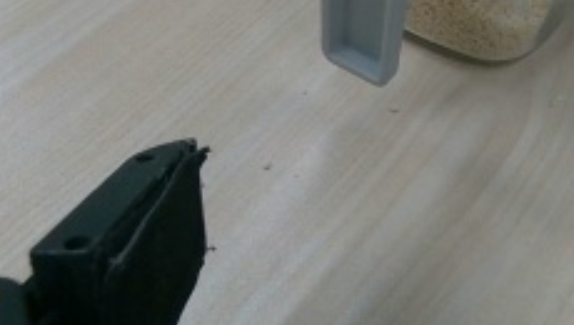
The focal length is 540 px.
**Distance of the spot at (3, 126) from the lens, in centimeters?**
18.2 centimeters.

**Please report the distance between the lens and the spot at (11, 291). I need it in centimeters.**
6.9 centimeters.

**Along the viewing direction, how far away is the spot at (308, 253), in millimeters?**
149 millimeters.

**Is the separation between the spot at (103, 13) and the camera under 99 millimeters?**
No.

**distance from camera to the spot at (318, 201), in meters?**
0.156 meters.

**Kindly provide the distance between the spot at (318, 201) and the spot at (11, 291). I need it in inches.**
3.8 inches.

